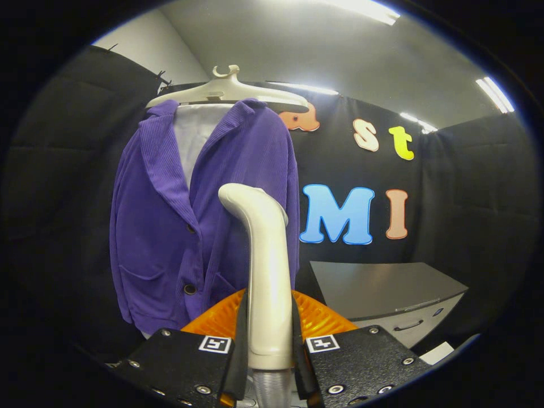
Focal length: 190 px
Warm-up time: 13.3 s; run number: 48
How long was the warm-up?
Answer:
The warm-up took 13.3 s.
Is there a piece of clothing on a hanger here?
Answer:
Yes, a garment is hanging on a pale hanger.
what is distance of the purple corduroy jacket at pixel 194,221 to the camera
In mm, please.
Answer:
Approximately 259 millimetres
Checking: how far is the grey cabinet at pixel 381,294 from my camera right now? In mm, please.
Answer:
Approximately 342 millimetres
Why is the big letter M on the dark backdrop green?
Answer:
It's actually light blue.
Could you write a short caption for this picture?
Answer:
A gripper holds a cream-colored handheld tool in front of a purple jacket, with colorful letters on the black backdrop behind.
